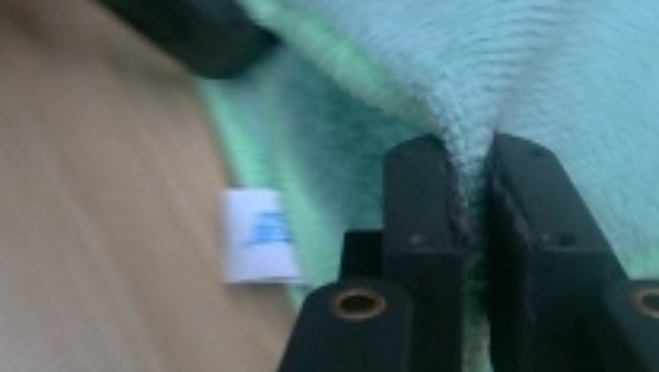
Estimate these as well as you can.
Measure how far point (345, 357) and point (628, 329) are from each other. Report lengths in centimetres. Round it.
3cm
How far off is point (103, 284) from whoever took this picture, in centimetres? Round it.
16cm
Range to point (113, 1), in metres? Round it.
0.16m
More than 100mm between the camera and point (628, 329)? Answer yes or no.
No
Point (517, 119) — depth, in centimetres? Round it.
12cm
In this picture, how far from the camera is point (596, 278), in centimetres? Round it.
7cm
